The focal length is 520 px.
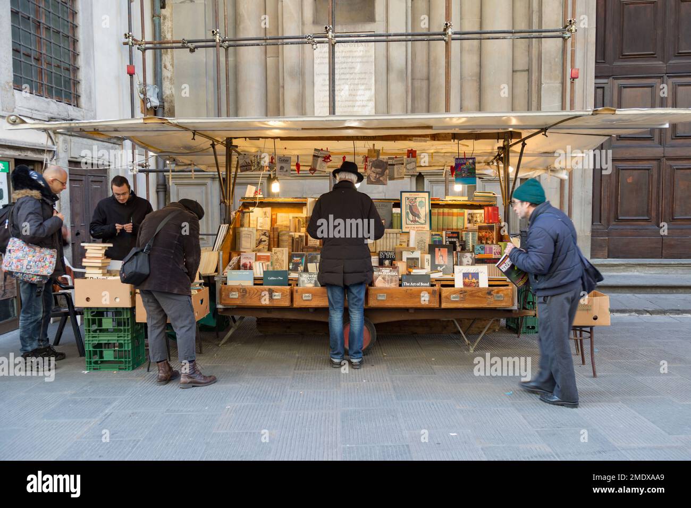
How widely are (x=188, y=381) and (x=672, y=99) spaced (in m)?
9.79

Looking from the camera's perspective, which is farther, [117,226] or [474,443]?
[117,226]

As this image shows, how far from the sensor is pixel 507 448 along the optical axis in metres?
3.56

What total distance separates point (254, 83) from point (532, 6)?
5778 millimetres

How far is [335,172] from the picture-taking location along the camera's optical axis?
5.53 meters

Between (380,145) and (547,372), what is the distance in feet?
12.0

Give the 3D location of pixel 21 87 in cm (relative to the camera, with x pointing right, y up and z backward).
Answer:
(-465, 239, -742)

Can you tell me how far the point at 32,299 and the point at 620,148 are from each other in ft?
32.0

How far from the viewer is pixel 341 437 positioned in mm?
3742

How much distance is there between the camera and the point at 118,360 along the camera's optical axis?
5309 mm

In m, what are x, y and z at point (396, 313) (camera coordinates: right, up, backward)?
(0.56, -0.66, -5.75)

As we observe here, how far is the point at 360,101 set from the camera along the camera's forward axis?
10539mm

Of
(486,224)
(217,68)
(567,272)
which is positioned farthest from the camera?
(217,68)

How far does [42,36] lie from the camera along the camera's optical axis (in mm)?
7973

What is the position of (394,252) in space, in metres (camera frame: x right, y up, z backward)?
(0.57, 0.02, -6.03)

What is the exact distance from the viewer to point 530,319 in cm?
683

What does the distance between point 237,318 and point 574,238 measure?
14.9 ft

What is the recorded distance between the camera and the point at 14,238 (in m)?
5.25

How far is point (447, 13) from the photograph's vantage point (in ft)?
18.8

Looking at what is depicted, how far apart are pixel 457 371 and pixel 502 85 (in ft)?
23.9

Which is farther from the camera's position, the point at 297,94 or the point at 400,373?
the point at 297,94
